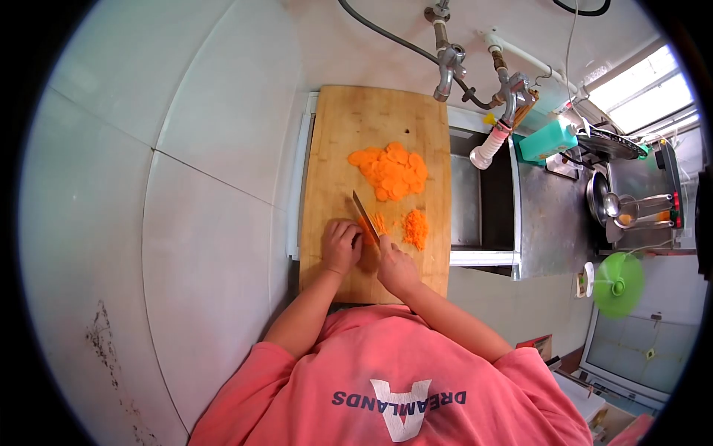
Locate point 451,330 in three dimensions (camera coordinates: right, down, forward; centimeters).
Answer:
(13.6, 17.4, 32.3)

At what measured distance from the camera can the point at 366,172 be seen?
52.5 cm

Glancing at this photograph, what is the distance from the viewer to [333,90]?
54.4 cm

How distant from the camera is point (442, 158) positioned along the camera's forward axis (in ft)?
1.833

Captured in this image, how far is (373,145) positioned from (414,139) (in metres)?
0.108

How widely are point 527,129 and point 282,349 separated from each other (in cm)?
94.5

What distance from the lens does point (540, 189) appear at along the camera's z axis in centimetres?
60.8

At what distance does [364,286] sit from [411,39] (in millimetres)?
571

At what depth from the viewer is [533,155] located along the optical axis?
22.17 inches

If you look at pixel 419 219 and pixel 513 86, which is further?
pixel 419 219

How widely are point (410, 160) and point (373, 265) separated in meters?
0.266

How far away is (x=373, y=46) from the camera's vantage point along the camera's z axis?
0.403 metres

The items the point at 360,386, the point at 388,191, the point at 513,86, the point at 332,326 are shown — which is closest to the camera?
the point at 360,386

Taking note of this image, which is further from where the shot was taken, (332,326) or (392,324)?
(332,326)

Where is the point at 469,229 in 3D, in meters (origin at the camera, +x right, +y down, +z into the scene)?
(0.372, 0.024, 0.775)

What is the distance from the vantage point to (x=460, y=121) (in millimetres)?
623

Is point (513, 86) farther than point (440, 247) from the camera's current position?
No

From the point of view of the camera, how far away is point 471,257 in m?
0.571

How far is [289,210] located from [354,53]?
419mm

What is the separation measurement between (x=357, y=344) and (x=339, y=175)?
377 mm

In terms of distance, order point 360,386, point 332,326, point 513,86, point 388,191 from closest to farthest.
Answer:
point 360,386 < point 513,86 < point 332,326 < point 388,191

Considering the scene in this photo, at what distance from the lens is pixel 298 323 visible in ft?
1.123

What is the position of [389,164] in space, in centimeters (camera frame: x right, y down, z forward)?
(4.8, -13.3, 50.3)
